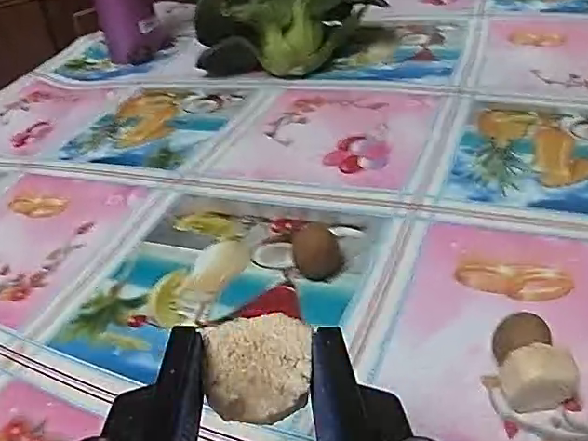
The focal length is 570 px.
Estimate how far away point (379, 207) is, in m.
0.289
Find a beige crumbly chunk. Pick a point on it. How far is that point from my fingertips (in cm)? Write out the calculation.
Where the fingertips would meet: pixel (260, 352), depth ≈ 12.9 cm
Beige crumbly chunk: pixel (254, 356), depth ≈ 11.8 cm
Ahead = object depth - fingertip depth = 11.8 - 12.9 = -1.1 cm
Right of the fingertips ≈ -0.1 cm
Down from the fingertips ≈ -0.2 cm
Distance = √(ahead² + right² + down²) = √((-1.1)² + (-0.1)² + (-0.2)²) = 1.1 cm
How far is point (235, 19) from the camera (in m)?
0.430
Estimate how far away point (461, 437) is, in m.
0.172
